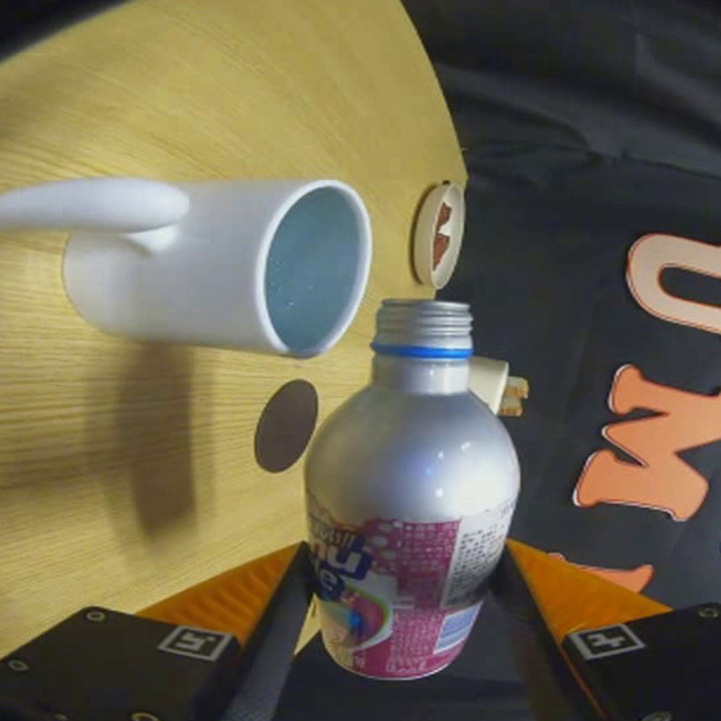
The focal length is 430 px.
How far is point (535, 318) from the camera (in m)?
0.704
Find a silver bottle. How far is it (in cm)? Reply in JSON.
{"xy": [413, 474], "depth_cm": 10.5}
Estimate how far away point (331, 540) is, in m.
0.115
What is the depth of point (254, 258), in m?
0.106
